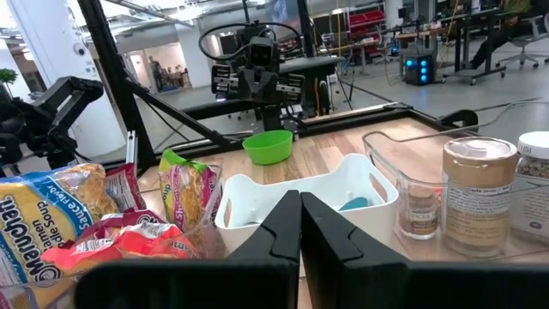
Prompt: Does the point at [387, 26] appear deeper in the image than the packets located at [77, 223]?
Response: yes

Prompt: quick check: the point at [474, 230] or the point at [396, 144] closer to cam?
Response: the point at [474, 230]

Prompt: Determine the distance from the packets located at [77, 223] to the point at [387, 26]. [centimetres]
Response: roughly 507.4 cm

Prompt: How much farther away does the point at [443, 61] sit than the point at [504, 184] (centimetres)?
Response: roughly 412.3 cm

Prompt: Give me the range from the camera to the point at [241, 137]. [centimetres]
Response: roughly 80.6 cm

